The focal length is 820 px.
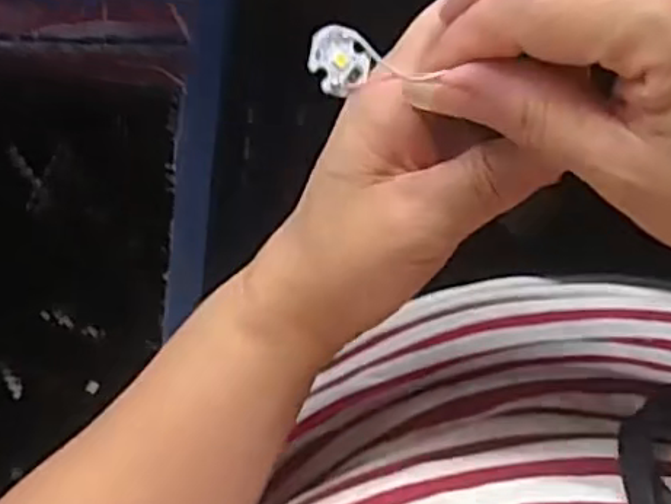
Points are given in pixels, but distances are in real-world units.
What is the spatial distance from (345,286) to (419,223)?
0.102ft

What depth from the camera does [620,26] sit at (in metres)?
0.171

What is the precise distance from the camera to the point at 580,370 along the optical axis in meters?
0.318

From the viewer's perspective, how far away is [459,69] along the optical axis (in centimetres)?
20.1

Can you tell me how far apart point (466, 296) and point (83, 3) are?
0.381 m

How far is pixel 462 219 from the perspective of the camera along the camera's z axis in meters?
0.229

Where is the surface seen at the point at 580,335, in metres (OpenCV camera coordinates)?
(0.102, 0.034, 0.337)

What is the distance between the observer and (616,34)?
172 mm

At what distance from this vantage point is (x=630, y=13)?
169 mm

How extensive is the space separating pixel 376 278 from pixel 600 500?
98 millimetres

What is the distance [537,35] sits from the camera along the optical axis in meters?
0.182

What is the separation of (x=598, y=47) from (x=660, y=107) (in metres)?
0.019

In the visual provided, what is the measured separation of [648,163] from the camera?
0.182 m

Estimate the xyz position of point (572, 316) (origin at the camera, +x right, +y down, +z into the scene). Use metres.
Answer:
(0.101, 0.027, 0.344)

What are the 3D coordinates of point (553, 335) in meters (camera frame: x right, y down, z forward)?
(0.092, 0.034, 0.340)

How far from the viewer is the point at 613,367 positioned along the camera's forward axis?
0.318 meters
